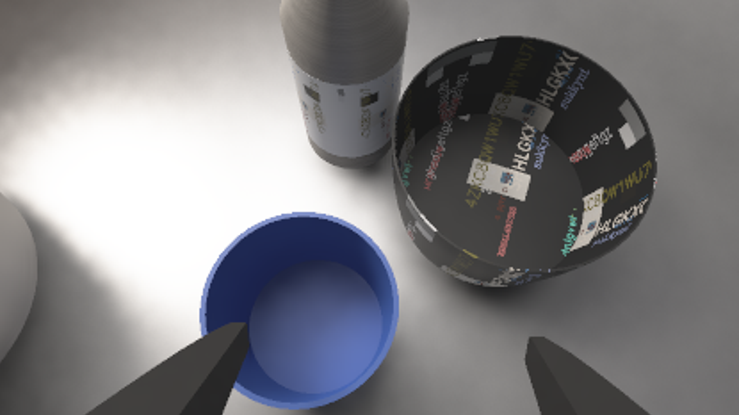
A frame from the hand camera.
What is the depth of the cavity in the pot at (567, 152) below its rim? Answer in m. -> 0.063
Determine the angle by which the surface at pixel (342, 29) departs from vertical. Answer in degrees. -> 30
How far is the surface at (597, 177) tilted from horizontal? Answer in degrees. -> 82
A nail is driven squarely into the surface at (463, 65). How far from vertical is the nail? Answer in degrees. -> 86
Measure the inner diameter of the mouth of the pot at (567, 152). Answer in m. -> 0.131
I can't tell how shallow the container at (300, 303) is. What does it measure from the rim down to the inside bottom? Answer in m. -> 0.064
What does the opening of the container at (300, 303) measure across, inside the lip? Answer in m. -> 0.081
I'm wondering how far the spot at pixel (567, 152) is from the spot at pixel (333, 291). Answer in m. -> 0.175
